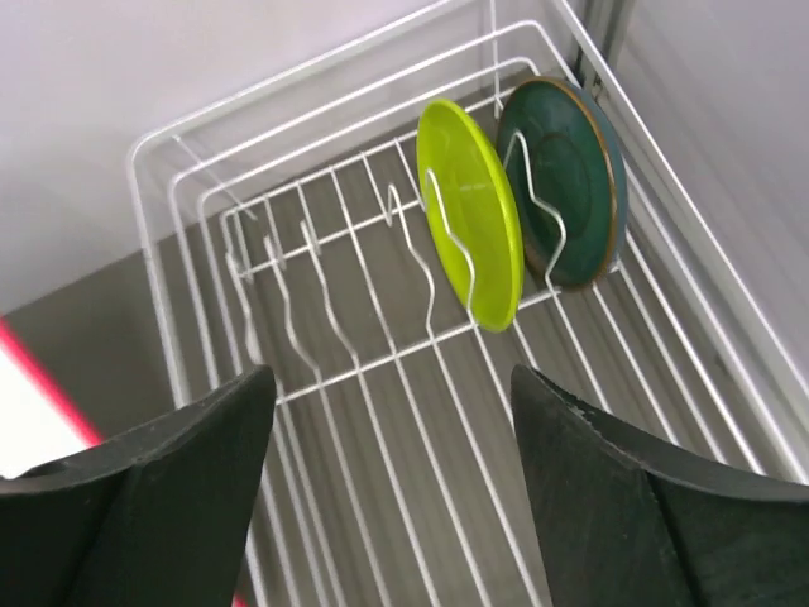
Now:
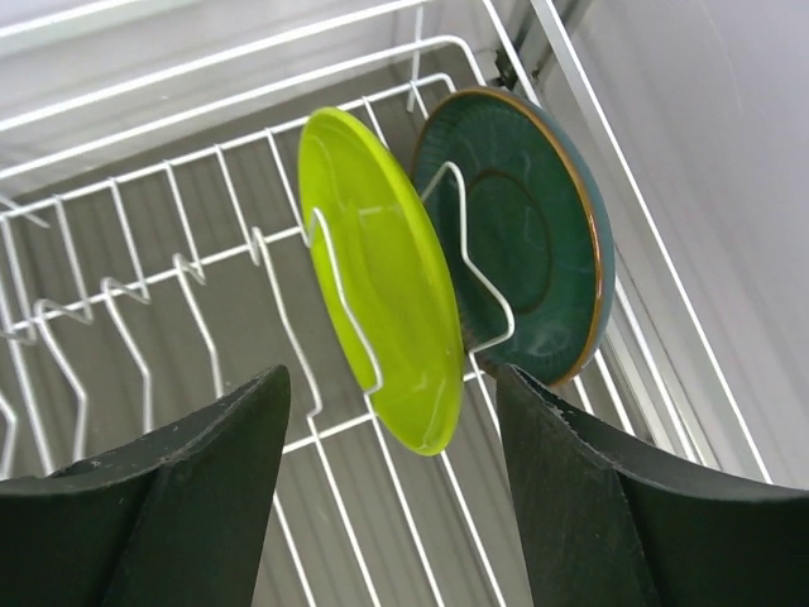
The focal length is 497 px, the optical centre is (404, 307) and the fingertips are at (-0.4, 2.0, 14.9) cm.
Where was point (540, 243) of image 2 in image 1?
[583, 181]
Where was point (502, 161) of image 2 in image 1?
[555, 128]
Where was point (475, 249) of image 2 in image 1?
[542, 191]
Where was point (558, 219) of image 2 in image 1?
[592, 161]
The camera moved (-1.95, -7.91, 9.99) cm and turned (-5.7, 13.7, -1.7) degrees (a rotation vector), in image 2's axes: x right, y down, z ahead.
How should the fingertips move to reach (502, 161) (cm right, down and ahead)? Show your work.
In image 1: (555, 128)
Lens distortion: small
Without the rotation = (555, 128) rotated by (5.7, -13.7, 1.7) degrees = (441, 82)
Disparity in y = 82 - 161 = -79 px
Pixels from centre = 82 - 307 = -225 px
Depth = (focal length × move down - pixels from centre × move ahead) / disparity = (497 × (-7.91) - (-225) × 9.99) / (-79) = (-3931.27 - (-2247.75)) / (-79) = -1683.52 / (-79) = 21.3 cm
Right of the camera = (x - centre x) × depth / focal length = (502 - 404) × 21.3 / 497 = 4.2 cm
Down from the camera = (y - centre y) × depth / focal length = (161 - 307) × 21.3 / 497 = -6.3 cm
From the fingertips = (right, down, depth) - fingertips = (4.2, -6.3, 21.3) - (-0.4, 2.0, 14.9) = (4.6, -8.3, 6.4) cm
If I closed now, would that point be between the fingertips? no
